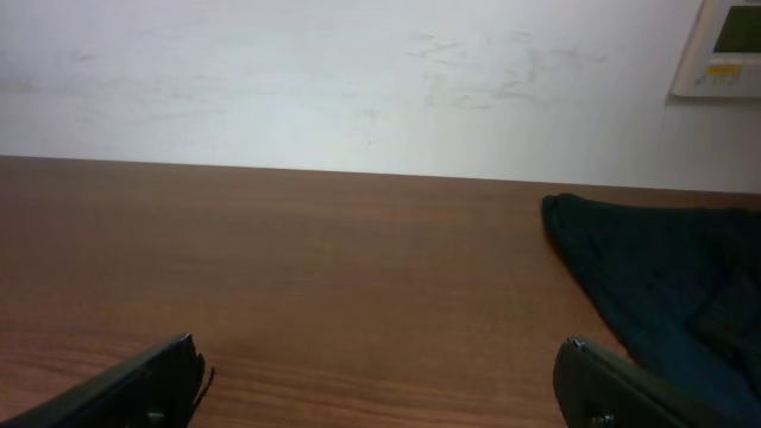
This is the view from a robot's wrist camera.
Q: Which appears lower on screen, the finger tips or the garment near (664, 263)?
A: In the picture, the finger tips appear lower than the garment near (664, 263).
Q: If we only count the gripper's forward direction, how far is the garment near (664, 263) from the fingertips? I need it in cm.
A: Approx. 27.2 cm.
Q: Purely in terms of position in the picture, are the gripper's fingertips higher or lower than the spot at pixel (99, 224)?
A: The gripper's fingertips are lower in the picture.
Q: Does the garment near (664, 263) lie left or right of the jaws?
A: For the garment near (664, 263), it's right.
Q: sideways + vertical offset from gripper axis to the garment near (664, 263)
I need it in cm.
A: Shift 29.7 cm to the right and 14.2 cm down.
